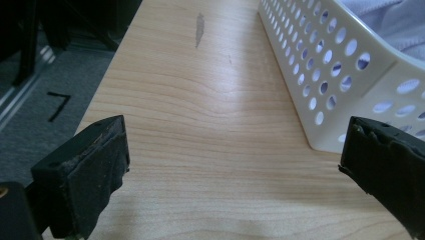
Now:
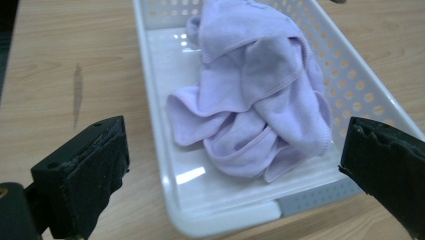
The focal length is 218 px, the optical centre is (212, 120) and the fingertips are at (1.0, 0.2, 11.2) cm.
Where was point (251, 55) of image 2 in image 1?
[395, 13]
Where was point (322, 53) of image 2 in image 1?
out of view
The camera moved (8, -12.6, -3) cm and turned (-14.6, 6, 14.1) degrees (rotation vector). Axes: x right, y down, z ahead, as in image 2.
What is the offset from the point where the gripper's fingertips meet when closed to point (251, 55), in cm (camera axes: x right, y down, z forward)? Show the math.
Match in image 1: (395, 13)
Lens distortion: small
Corrected for the turn = (395, 13) rotated by (14.6, -6, -14.1) degrees = (350, -102)
Disparity in y = -102 − 55 = -157 px
Pixels from centre = -102 − 120 = -222 px
Depth = (focal length × move down − pixels from centre × move ahead) ÷ disparity = (218 × (-12.6) − (-222) × (-3)) ÷ (-157) = (-2746.8 − 666) ÷ (-157) = -3412.8 ÷ (-157) = 21.7 cm
Right of the camera = (x − centre x) × depth ÷ focal length = (251 − 212) × 21.7 ÷ 218 = 3.9 cm
Down from the camera = (y − centre y) × depth ÷ focal length = (55 − 120) × 21.7 ÷ 218 = -6.5 cm
Offset = (right, down, depth) − fingertips = (3.9, -6.5, 21.7) − (1.0, 0.2, 11.2) = (2.9, -6.7, 10.5) cm
Between the fingers? no
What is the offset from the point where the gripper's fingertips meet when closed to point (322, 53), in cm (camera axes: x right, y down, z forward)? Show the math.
Match in image 1: out of view, so can't triangulate
Depth ≈ 25.9 cm
Right of the camera = (x − centre x) × depth ÷ focal length = (322 − 212) × 25.9 ÷ 218 = 13.1 cm
Down from the camera = (y − centre y) × depth ÷ focal length = (53 − 120) × 25.9 ÷ 218 = -8.0 cm
Offset = (right, down, depth) − fingertips = (13.1, -8.0, 25.9) − (1.0, 0.2, 11.2) = (12.1, -8.2, 14.7) cm
Between the fingers? no
